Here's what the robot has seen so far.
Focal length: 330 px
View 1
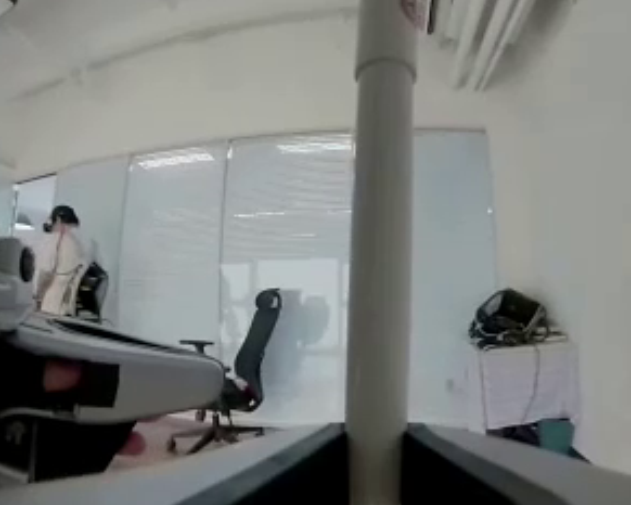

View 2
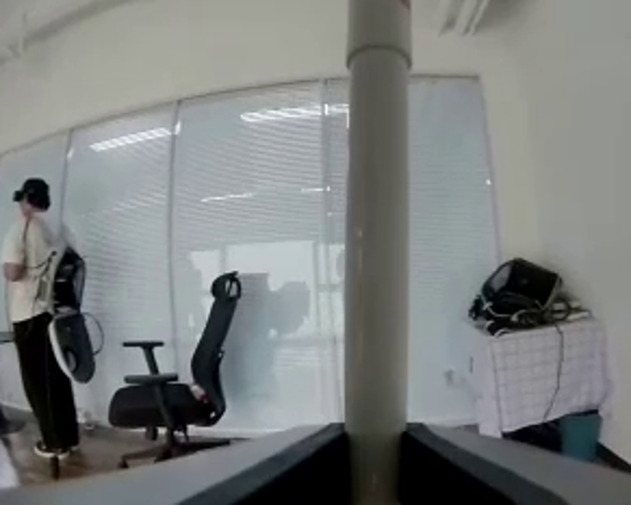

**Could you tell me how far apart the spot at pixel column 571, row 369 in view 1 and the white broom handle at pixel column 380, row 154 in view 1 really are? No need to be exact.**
approximately 204 cm

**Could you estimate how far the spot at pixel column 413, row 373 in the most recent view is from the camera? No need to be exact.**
approximately 188 cm

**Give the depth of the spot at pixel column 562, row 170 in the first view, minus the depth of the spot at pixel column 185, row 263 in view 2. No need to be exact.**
-61 cm

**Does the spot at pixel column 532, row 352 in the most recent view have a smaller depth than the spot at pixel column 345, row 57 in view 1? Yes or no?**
yes

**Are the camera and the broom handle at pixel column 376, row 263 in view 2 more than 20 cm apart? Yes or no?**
no

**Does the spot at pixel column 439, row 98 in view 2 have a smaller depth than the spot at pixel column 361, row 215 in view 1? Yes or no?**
no

